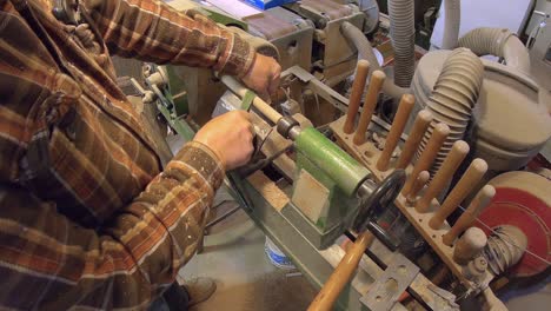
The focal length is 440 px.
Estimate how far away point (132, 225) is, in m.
0.865
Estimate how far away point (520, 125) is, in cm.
132.6
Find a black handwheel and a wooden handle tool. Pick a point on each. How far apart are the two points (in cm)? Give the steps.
Black handwheel: at (379, 199), depth ≈ 88.3 cm
Wooden handle tool: at (396, 131), depth ≈ 114.1 cm
Difference across the image ≈ 18.5 cm
Depth difference = 114.1 - 88.3 = 25.8 cm
Total distance = sqrt(difference across the image^2 + depth difference^2) = sqrt(18.5^2 + 25.8^2) = 31.7 cm
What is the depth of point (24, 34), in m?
0.748
